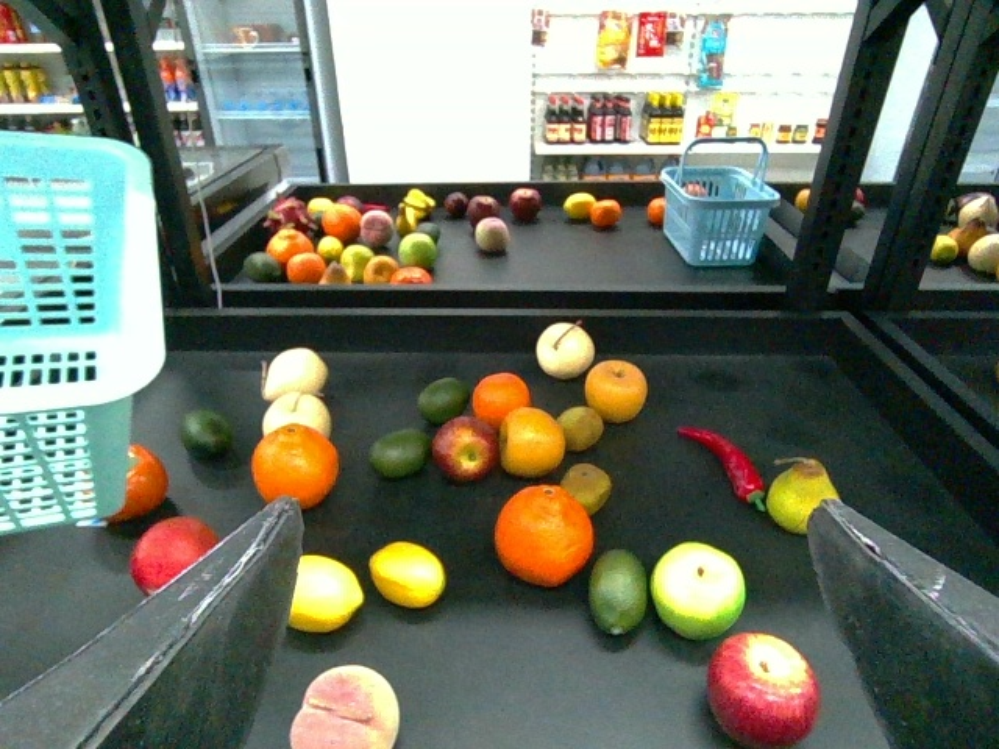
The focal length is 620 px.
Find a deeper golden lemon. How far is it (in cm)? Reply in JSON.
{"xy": [408, 573], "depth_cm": 58.4}
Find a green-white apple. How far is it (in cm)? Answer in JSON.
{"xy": [698, 590], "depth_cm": 53.9}
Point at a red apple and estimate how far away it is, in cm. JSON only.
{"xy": [764, 687], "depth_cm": 45.1}
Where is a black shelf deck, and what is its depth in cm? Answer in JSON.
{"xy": [470, 673], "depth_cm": 54.1}
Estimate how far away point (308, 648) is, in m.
0.567
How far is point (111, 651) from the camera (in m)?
0.066
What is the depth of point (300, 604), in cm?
55.4
